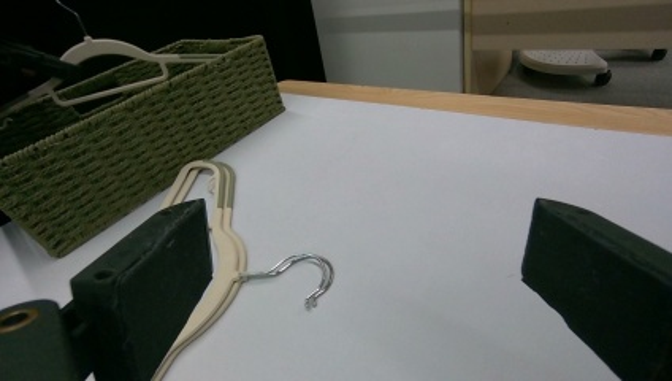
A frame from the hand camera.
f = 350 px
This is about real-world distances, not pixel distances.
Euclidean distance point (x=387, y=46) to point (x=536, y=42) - 2.0 feet
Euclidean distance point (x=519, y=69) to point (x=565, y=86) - 1.0 feet
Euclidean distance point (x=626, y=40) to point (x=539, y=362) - 4.4 feet
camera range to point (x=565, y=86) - 5.3 feet
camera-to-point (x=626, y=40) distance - 3.6 feet
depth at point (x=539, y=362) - 0.6 feet
